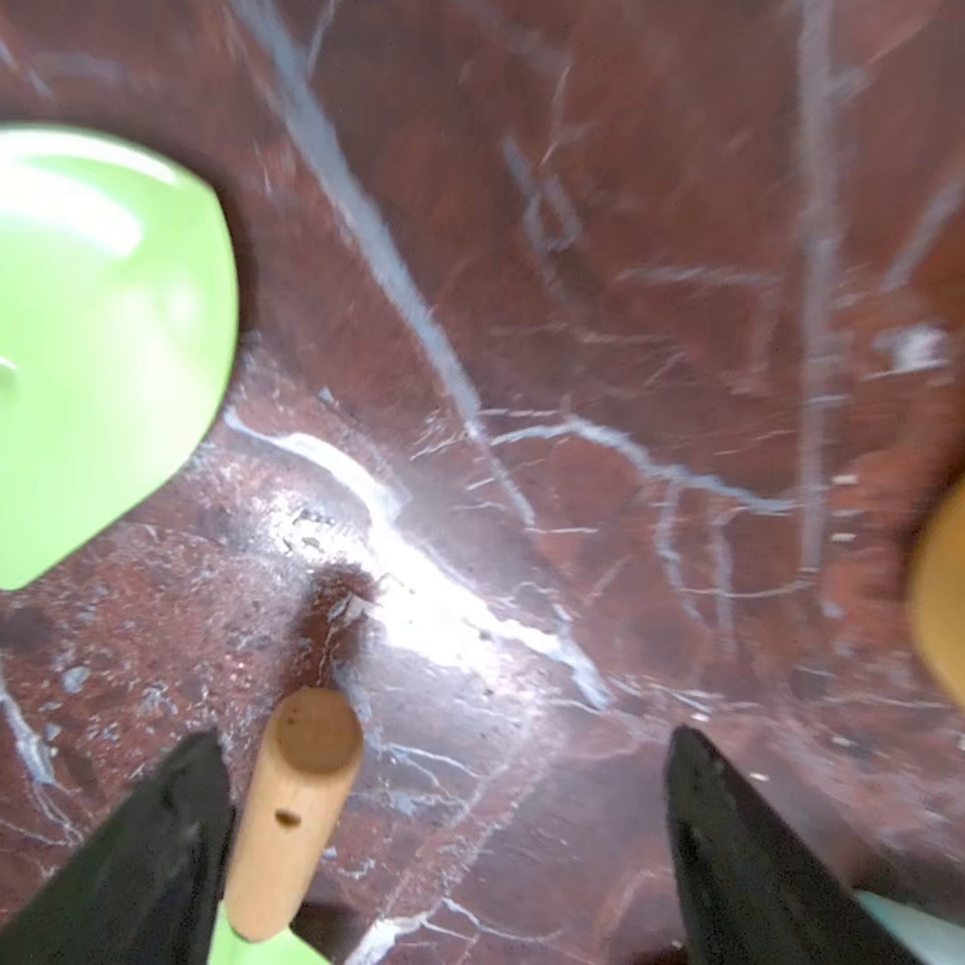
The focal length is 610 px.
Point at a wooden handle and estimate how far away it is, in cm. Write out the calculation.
Position in the image: (309, 754)
Opposite edges: (246, 801), (334, 830)
Apparent span = √((334 − 246)² + (830 − 801)²) = 93 px
Physical span ≈ 2.1 cm
Depth = focal length × physical span ÷ apparent span = 610 × 2.1 ÷ 93 = 13.8 cm
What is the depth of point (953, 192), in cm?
13.3
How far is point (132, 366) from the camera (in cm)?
13.3
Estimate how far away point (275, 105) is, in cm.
12.3
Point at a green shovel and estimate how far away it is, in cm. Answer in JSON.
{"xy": [5, 315], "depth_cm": 13.0}
